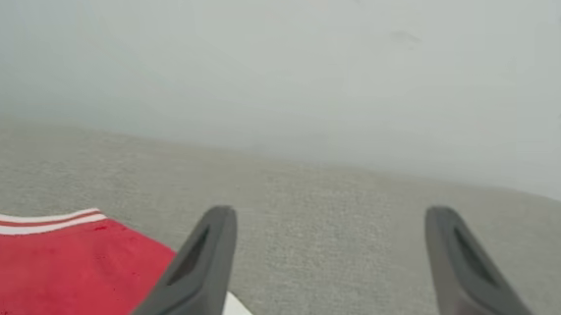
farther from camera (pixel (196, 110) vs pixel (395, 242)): pixel (196, 110)
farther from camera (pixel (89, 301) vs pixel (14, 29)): pixel (14, 29)
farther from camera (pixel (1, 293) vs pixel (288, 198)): pixel (288, 198)
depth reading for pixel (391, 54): 48.8 centimetres
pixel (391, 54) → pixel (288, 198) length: 22.5 centimetres
